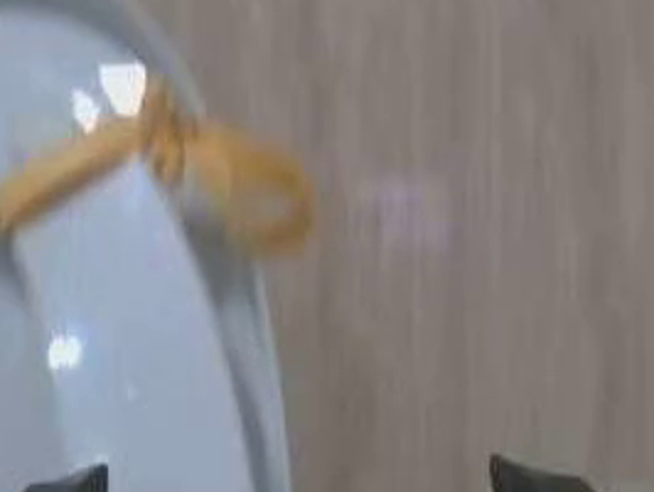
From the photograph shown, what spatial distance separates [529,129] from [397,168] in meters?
0.10

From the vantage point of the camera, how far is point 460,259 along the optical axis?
1.948 ft

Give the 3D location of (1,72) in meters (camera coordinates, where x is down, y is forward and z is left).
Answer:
(-0.064, 0.382, 0.161)

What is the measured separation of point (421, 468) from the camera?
1.908 ft

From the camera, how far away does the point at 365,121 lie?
0.61m

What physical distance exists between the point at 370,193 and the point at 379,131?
0.04 metres

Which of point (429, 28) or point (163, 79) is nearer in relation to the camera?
point (163, 79)

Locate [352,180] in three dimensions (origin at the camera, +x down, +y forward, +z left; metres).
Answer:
(-0.037, 0.606, -0.018)

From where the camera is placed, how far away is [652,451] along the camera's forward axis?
0.56 meters

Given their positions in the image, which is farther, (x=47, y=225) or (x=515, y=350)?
(x=515, y=350)

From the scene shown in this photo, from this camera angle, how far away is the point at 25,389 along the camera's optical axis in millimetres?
388

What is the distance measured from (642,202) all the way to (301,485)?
11.39 inches

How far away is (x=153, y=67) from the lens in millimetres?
383

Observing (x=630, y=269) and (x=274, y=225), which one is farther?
(x=630, y=269)

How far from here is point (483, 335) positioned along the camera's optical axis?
0.59 meters

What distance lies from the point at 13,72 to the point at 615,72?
1.387ft

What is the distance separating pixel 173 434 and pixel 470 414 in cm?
30.7

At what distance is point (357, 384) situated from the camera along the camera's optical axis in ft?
1.94

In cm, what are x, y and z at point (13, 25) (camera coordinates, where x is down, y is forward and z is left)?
(-8.6, 40.4, 16.3)

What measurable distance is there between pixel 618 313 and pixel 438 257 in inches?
5.04

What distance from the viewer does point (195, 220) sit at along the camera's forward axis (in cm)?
35.5
